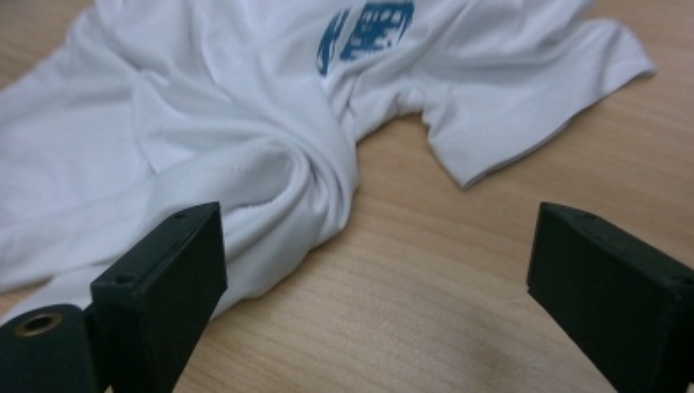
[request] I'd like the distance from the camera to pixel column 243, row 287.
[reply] That's 148 mm.
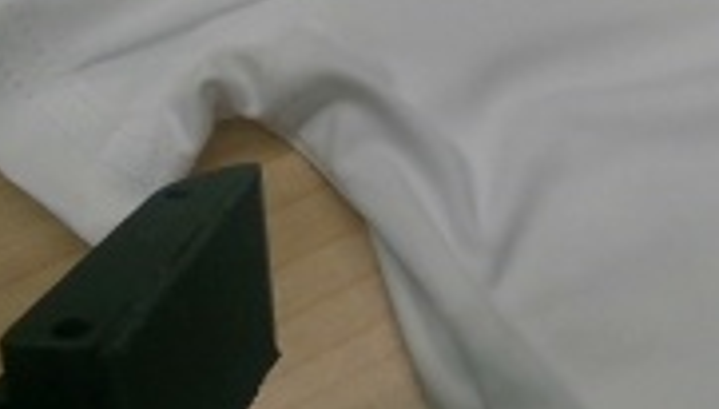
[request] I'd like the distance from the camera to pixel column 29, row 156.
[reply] That's 171 mm.
